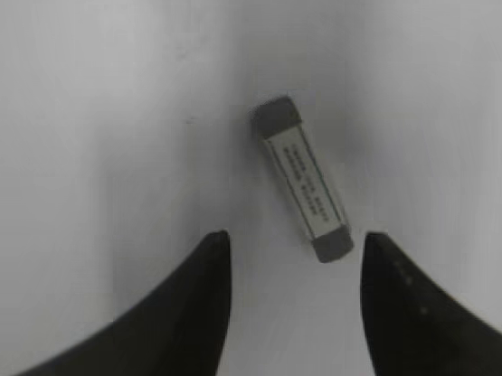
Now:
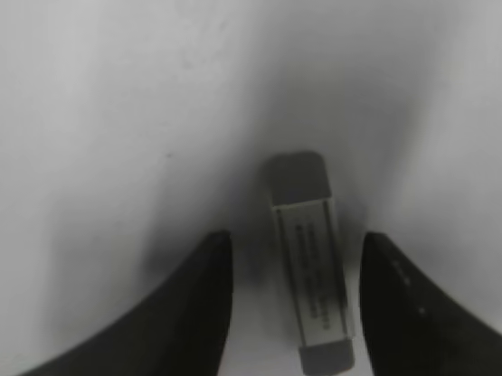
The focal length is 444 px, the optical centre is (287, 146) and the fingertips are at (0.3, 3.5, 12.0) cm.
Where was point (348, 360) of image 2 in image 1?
[349, 242]
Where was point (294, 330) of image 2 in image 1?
[304, 227]
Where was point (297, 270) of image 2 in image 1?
[293, 182]
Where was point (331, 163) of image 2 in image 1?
[298, 101]
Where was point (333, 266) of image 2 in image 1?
[317, 172]
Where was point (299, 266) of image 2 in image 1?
[294, 179]
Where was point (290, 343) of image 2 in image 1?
[303, 238]
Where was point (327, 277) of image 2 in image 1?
[316, 182]
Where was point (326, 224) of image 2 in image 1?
[304, 143]
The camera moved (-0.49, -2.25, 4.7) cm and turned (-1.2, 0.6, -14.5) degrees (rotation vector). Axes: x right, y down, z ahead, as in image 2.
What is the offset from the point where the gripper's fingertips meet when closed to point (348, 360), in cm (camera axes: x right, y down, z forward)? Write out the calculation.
Same point in image 1: (349, 242)
Lens distortion: small
With the camera's turn undone = (349, 242) rotated by (1.2, -0.6, 14.5) degrees = (319, 244)
Shift in y = 244 - 360 = -116 px
Pixels from centre = 244 - 146 = 98 px
Depth = (focal length * move down - pixels from centre * move ahead) / shift = (444 * (-2.25) - 98 * 4.7) / (-116) = (-999 - 460.6) / (-116) = -1459.6 / (-116) = 12.6 cm
Right of the camera = (x - centre x) * depth / focal length = (348 - 287) * 12.6 / 444 = 1.7 cm
Down from the camera = (y - centre y) * depth / focal length = (360 - 146) * 12.6 / 444 = 6.1 cm
Offset = (right, down, depth) - fingertips = (1.7, 6.1, 12.6) - (0.3, 3.5, 12.0) = (1.4, 2.6, 0.6) cm
Between the fingers? no
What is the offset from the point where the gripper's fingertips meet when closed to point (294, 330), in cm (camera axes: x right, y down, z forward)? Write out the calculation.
Same point in image 1: (304, 227)
Lens distortion: small
With the camera's turn undone = (304, 227) rotated by (1.2, -0.6, 14.5) degrees = (280, 219)
Shift in y = 219 - 330 = -111 px
Pixels from centre = 219 - 146 = 73 px
Depth = (focal length * move down - pixels from centre * move ahead) / shift = (444 * (-2.25) - 73 * 4.7) / (-111) = (-999 - 343.1) / (-111) = -1342.1 / (-111) = 12.1 cm
Right of the camera = (x - centre x) * depth / focal length = (294 - 287) * 12.1 / 444 = 0.2 cm
Down from the camera = (y - centre y) * depth / focal length = (330 - 146) * 12.1 / 444 = 5.0 cm
Offset = (right, down, depth) - fingertips = (0.2, 5.0, 12.1) - (0.3, 3.5, 12.0) = (-0.1, 1.5, 0.1) cm
Between the fingers? maybe
